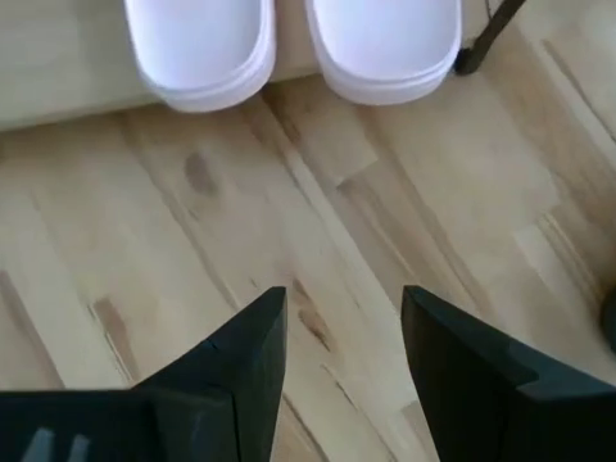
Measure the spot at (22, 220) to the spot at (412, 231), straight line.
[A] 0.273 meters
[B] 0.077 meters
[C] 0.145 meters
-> [A]
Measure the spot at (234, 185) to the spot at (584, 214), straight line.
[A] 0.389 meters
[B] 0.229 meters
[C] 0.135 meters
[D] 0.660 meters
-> [B]
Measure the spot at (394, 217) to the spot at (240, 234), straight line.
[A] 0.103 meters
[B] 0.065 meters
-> [A]
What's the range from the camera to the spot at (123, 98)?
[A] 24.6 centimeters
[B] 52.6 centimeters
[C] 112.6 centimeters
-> [A]
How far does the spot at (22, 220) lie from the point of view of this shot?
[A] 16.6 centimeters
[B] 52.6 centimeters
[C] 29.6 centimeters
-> [C]
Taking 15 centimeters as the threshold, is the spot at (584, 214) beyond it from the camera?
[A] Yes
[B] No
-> [A]
